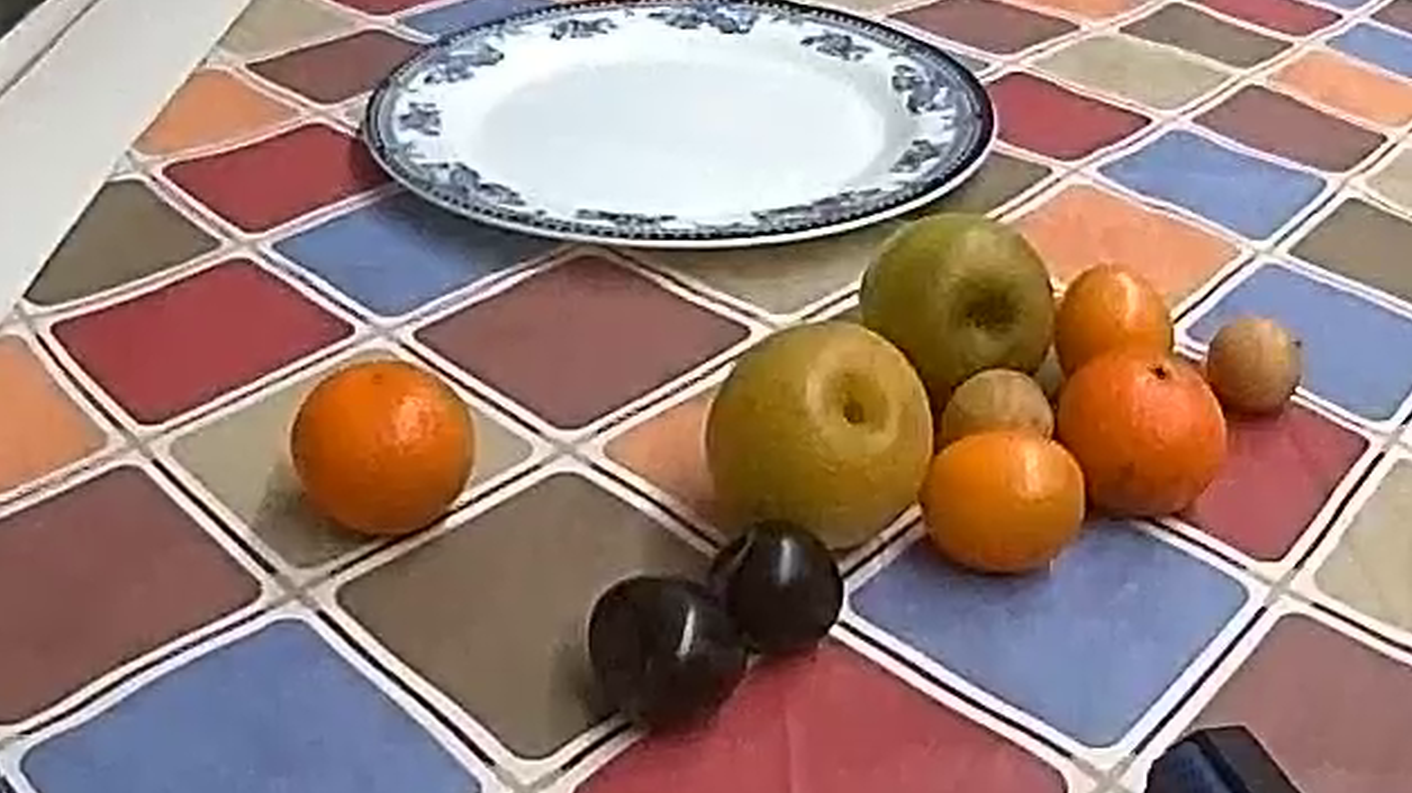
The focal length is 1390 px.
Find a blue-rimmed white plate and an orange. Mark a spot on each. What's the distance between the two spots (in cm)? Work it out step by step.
Blue-rimmed white plate: pixel (646, 122), depth ≈ 48.6 cm
Orange: pixel (383, 445), depth ≈ 28.9 cm
Difference in the image plane ≈ 12.0 cm
Depth difference = 48.6 − 28.9 = 19.7 cm
Total distance = √(difference in the image plane² + depth difference²) = √(12.0² + 19.7²) = 23.1 cm
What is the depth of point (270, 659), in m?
0.272
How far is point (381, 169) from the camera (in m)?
0.469
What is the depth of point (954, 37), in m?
0.566
